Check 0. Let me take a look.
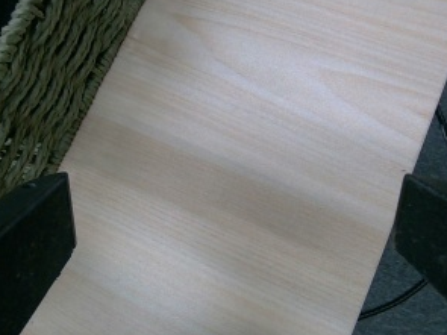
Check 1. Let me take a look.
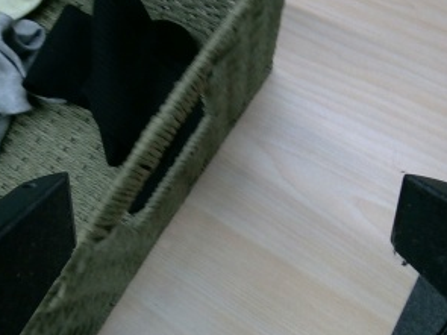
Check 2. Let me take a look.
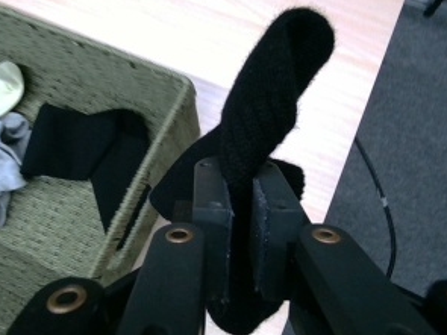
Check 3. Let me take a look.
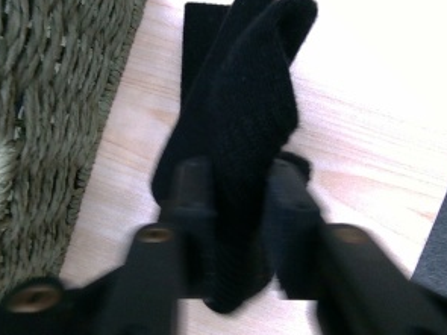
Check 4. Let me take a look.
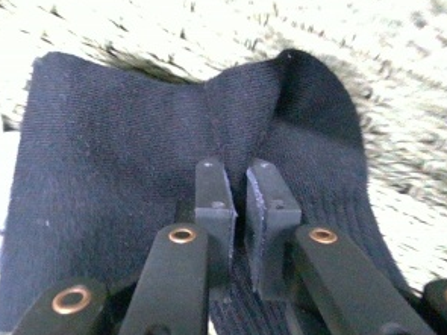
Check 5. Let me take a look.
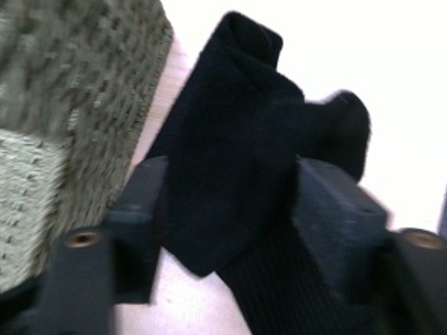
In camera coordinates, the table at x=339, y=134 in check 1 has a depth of 26.1 cm.
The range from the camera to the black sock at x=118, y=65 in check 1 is 22.3 cm.
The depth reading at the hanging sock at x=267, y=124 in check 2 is 9.2 cm.
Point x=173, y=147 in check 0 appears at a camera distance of 17.4 cm.
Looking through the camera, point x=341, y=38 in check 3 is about 15.5 cm away.
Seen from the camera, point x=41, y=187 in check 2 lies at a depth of 36.6 cm.
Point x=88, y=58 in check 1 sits 26.0 cm from the camera.
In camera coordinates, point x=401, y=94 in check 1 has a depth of 26.6 cm.
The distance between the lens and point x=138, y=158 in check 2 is 36.2 cm.
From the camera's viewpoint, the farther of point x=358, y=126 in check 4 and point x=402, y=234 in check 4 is point x=402, y=234 in check 4.
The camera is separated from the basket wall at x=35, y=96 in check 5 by 9.9 cm.
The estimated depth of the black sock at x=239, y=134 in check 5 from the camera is 17.4 cm.
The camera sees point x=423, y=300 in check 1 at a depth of 80.6 cm.
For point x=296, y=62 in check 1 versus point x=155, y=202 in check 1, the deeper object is point x=296, y=62 in check 1.
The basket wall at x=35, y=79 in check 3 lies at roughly 9.7 cm from the camera.
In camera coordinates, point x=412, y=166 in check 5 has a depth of 17.6 cm.
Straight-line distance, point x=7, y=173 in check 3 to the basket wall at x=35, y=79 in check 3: 3.0 cm.
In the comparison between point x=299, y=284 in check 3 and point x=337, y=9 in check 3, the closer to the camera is point x=299, y=284 in check 3.
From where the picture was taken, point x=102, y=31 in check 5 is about 12.3 cm away.
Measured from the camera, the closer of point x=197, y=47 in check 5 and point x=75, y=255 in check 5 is point x=75, y=255 in check 5.
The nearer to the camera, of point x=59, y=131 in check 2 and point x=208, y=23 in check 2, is point x=59, y=131 in check 2.
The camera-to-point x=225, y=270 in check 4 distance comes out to 8.1 cm.
